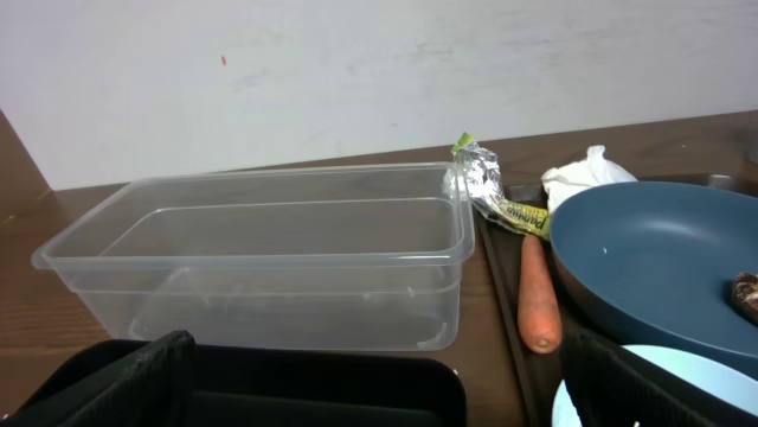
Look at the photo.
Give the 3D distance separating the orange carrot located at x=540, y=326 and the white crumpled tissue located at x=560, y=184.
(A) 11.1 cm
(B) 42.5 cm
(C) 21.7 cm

C

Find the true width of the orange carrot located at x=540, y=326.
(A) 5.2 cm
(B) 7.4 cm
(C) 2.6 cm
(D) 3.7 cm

C

